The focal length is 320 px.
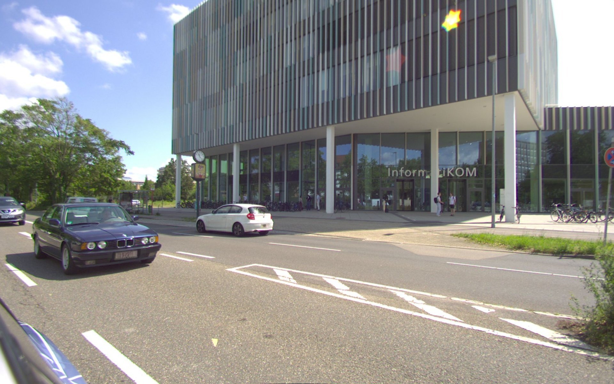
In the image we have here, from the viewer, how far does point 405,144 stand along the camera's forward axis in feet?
127

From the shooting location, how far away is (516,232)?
1477 cm

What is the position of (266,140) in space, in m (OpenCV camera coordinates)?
(-4.16, -5.58, 36.73)

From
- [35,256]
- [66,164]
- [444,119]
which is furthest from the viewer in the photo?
[66,164]

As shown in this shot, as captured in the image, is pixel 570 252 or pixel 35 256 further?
pixel 570 252

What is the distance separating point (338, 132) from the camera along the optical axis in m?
32.1

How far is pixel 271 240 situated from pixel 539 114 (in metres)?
27.5

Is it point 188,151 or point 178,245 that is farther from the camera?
point 188,151

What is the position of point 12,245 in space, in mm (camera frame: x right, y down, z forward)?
(-9788, 1795, 10787)

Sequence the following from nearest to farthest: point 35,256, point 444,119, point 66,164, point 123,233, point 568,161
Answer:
point 123,233 → point 35,256 → point 444,119 → point 568,161 → point 66,164

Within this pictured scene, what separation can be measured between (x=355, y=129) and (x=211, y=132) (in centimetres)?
2027

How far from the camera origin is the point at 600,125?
30149 millimetres

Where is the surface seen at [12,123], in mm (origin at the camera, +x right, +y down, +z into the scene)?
(-40677, -9208, 44882)

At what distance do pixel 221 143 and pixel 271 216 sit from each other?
2972cm

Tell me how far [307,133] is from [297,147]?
313 inches

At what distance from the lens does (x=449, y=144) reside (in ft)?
127

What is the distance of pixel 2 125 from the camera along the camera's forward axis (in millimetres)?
43035

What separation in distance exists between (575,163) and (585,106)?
5335 millimetres

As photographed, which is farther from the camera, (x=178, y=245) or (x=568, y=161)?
(x=568, y=161)

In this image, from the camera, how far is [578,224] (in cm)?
1854

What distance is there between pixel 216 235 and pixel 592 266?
1289cm

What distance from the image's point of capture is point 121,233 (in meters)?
7.03

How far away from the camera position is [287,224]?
1376cm
